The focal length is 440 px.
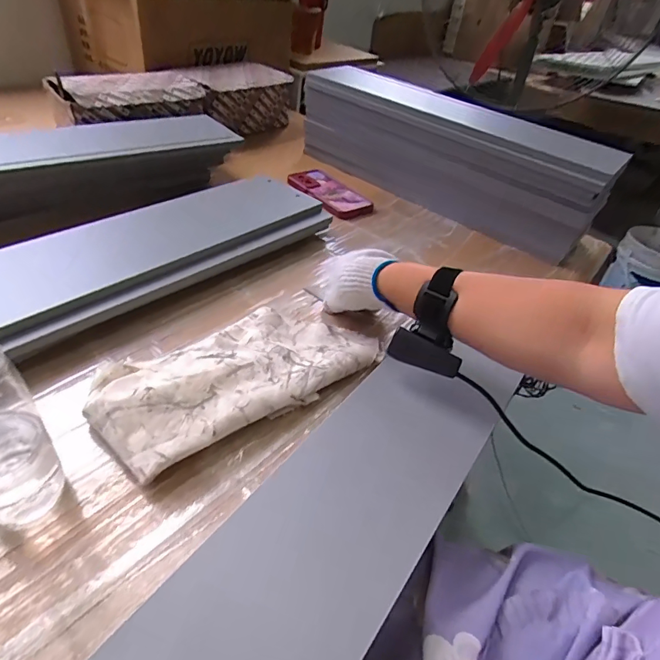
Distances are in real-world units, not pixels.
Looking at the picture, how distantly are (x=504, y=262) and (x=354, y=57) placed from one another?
1.22 m

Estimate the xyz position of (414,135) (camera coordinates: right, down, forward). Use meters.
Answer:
(0.154, -0.354, 0.808)

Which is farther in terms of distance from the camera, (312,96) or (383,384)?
(312,96)

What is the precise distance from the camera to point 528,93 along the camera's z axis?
2245mm

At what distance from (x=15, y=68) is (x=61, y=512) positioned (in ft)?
4.25

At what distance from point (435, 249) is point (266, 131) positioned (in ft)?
1.92

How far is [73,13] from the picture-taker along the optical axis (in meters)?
1.04

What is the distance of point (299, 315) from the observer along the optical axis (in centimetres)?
55.2

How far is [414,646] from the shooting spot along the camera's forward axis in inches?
14.48

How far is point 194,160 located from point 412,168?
39.4 cm

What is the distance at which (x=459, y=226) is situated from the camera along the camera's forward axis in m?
0.82

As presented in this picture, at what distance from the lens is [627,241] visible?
80.19 inches

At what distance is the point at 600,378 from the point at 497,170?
51.1 centimetres

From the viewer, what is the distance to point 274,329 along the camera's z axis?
50.0cm

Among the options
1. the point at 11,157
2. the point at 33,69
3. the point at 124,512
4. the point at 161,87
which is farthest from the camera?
the point at 33,69

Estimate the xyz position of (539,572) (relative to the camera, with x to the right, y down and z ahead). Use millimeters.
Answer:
(195, 225, 412)

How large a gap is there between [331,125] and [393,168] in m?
0.18

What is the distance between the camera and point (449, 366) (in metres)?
0.43

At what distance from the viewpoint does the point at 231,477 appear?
374 mm

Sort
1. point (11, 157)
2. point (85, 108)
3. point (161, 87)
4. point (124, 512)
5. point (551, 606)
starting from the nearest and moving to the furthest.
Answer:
1. point (124, 512)
2. point (551, 606)
3. point (11, 157)
4. point (85, 108)
5. point (161, 87)

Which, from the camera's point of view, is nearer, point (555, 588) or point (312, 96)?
point (555, 588)

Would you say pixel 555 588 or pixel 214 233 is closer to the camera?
pixel 555 588

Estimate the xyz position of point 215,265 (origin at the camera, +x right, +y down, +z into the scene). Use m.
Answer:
(-0.147, -0.083, 0.570)
